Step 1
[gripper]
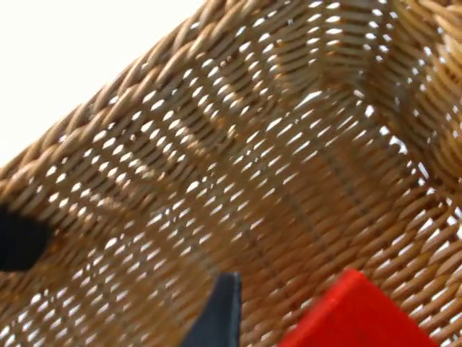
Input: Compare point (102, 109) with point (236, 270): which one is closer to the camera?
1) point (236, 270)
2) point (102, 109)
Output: 2)
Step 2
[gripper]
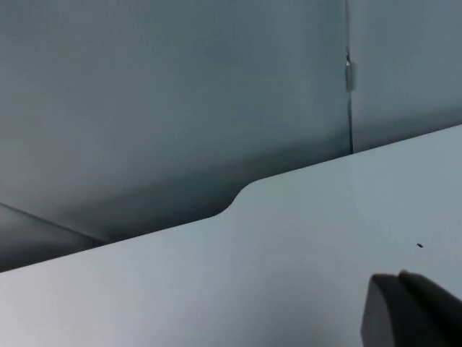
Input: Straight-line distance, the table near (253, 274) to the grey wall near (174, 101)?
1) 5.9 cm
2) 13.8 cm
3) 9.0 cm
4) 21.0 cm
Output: 4)
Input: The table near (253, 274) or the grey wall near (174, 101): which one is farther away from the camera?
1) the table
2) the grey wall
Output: 1)
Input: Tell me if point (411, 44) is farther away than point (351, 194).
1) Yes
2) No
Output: 2)
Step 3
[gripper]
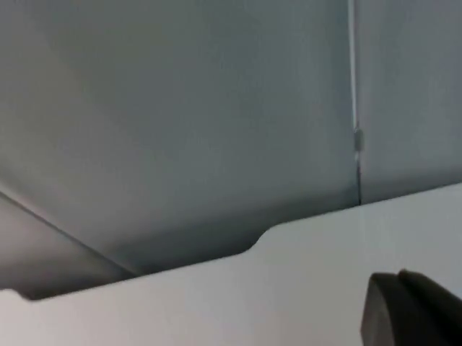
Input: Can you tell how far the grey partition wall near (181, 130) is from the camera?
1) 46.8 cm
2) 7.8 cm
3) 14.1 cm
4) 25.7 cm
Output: 1)
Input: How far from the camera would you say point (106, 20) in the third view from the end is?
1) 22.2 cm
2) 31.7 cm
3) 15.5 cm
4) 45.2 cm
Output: 4)
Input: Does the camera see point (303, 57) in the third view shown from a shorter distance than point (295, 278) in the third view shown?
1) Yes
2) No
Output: 1)
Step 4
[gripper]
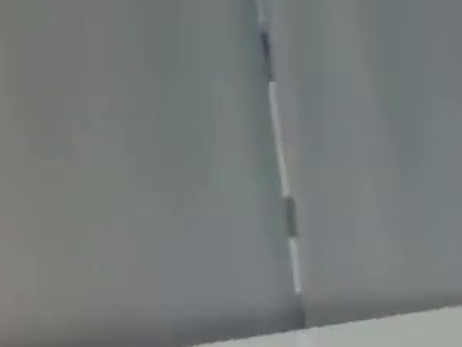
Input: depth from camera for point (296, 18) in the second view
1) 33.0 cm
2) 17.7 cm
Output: 1)
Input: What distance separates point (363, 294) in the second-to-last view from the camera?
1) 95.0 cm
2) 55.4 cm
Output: 2)
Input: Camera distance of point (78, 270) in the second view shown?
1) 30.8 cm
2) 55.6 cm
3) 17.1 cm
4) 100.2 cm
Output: 2)
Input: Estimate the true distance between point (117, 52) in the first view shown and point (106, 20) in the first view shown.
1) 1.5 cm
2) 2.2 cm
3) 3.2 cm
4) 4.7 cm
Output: 4)
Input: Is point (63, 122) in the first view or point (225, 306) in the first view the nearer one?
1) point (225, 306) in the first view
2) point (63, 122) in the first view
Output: 1)
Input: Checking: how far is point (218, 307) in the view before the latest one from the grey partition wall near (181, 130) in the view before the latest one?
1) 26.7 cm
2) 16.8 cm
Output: 1)
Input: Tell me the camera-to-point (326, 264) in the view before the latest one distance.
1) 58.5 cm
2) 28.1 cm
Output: 1)
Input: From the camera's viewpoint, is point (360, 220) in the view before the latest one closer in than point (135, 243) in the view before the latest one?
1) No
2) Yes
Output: 2)
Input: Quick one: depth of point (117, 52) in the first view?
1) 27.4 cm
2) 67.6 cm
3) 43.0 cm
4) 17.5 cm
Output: 3)
